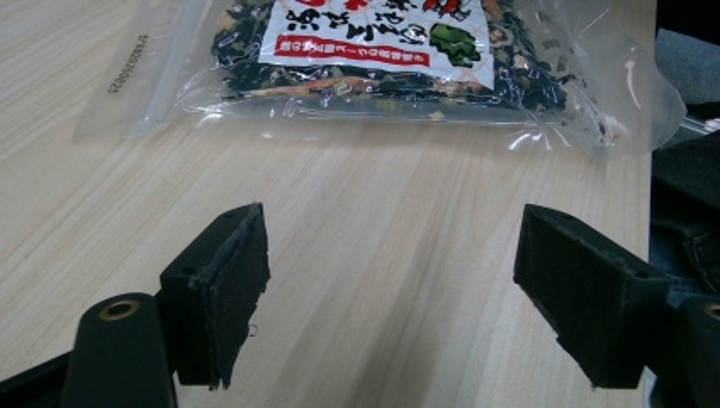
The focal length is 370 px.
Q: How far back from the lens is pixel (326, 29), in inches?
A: Roughly 7.6 in.
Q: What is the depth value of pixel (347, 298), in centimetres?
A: Roughly 14.1 cm.
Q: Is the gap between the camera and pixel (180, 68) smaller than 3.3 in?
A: No.
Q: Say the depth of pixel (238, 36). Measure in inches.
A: Roughly 7.6 in.
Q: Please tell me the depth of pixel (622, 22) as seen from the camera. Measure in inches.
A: Roughly 10.0 in.
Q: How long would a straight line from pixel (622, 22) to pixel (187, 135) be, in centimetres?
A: Roughly 29.2 cm.
